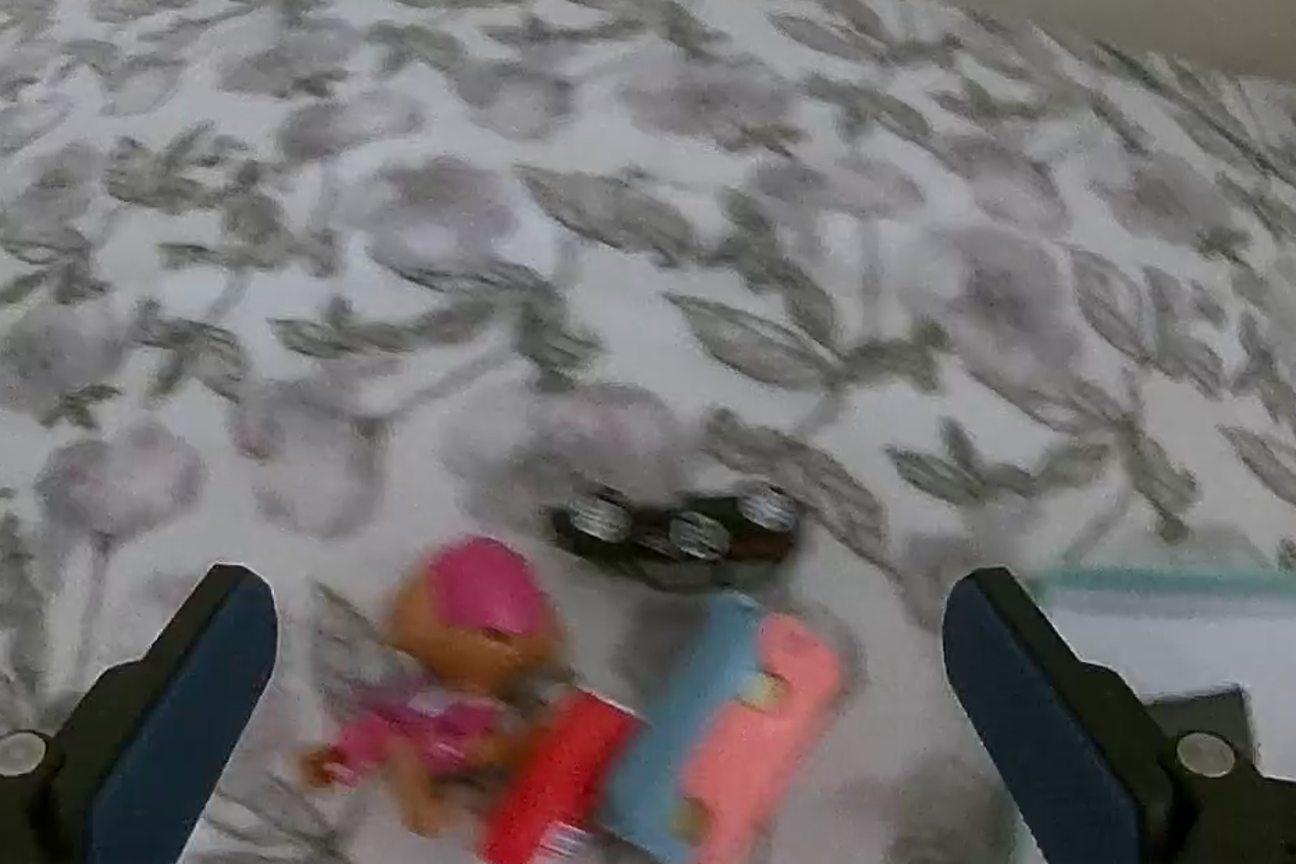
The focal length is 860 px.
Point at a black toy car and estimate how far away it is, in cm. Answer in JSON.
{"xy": [704, 540], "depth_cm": 21.9}
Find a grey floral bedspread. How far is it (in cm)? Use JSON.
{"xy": [54, 302], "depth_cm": 31.0}
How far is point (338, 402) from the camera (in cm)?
27.8
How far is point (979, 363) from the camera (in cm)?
27.9
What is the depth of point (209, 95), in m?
0.383
